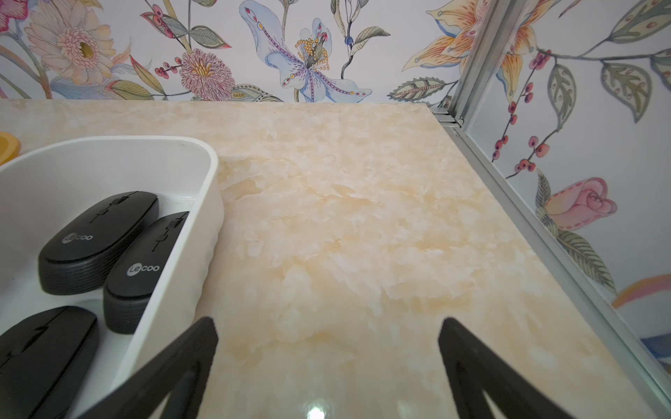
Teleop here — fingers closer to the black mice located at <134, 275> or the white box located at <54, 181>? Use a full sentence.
Of the black mice located at <134, 275> and the white box, the manipulator's fingertips sit nearer to the black mice.

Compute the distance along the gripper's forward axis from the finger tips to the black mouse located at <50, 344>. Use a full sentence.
The black mouse located at <50, 344> lies ahead of the gripper tips, along the gripper axis, by 0.025 m.

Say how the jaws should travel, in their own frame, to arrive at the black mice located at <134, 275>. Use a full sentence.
The hand-frame displacement from the fingertips to the black mice located at <134, 275> is 0.134 m to the left, 0.026 m down and 0.059 m forward.

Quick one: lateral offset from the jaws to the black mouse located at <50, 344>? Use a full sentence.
The side-to-side move that centers the gripper on the black mouse located at <50, 344> is 0.166 m to the left.

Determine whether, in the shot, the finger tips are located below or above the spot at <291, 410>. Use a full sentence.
The finger tips appear above the spot at <291, 410> in the shot.

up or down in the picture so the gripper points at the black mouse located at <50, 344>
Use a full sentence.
Per the wrist feed, pointing the jaws at the black mouse located at <50, 344> needs a move down.

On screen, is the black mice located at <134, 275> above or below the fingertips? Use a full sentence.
In the 2D image, the black mice located at <134, 275> is above the fingertips.

